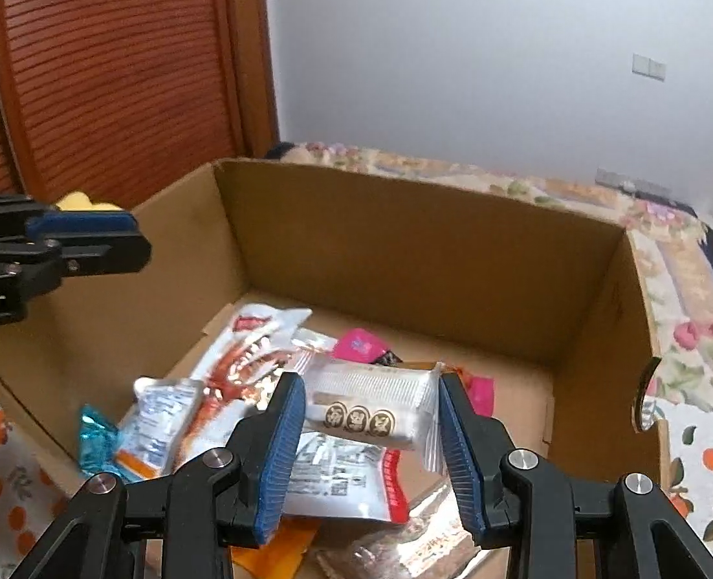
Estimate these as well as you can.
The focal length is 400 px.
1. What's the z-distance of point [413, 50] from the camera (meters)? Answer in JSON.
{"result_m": 1.672}
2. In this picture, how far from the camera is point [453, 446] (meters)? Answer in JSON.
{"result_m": 0.090}
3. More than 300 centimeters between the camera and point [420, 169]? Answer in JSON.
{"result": false}
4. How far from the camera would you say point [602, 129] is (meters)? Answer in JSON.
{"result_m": 1.528}
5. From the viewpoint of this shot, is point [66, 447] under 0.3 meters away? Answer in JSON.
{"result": true}
